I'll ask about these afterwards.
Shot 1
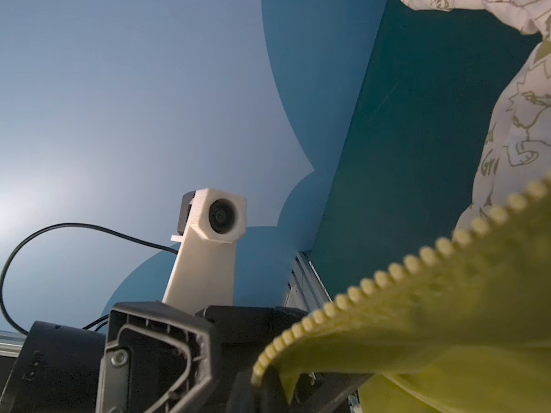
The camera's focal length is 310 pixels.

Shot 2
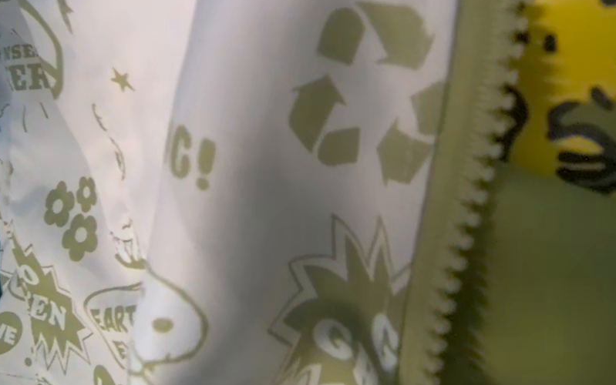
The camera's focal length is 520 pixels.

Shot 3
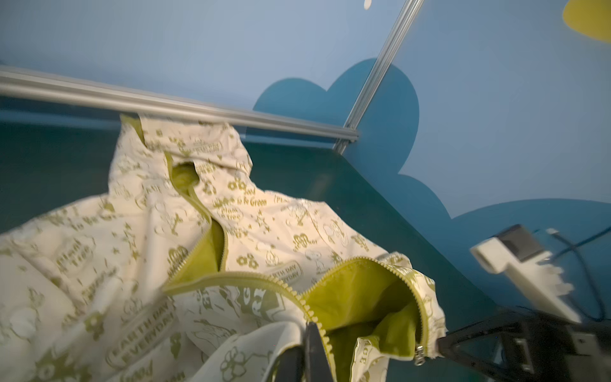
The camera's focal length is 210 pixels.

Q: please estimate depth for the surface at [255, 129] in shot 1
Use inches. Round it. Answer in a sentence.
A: It's about 22 inches away.
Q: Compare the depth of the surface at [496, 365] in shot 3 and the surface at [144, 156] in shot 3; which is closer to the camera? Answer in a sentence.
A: That would be the surface at [496, 365] in shot 3.
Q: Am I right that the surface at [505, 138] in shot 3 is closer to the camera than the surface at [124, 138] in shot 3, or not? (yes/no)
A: No.
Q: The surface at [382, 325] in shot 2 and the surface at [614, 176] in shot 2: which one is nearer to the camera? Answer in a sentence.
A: The surface at [614, 176] in shot 2 is closer.
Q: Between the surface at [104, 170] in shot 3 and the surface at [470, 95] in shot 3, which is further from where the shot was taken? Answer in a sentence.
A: My answer is the surface at [470, 95] in shot 3.
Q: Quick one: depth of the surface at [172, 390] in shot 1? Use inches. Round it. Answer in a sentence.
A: That's 4 inches.
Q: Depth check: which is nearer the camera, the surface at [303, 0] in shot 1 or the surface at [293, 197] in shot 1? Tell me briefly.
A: Looks like the surface at [303, 0] in shot 1.
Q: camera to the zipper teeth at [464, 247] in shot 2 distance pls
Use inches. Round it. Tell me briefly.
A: Somewhere near 3 inches.
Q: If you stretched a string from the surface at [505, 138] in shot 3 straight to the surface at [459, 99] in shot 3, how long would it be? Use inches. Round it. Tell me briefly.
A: Somewhere around 6 inches.
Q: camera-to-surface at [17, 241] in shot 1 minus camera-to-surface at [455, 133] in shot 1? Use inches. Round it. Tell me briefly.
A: by 9 inches
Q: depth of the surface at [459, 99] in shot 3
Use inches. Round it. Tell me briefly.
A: 24 inches.
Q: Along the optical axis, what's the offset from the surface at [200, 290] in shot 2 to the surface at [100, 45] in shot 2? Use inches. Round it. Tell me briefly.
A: By about 2 inches.
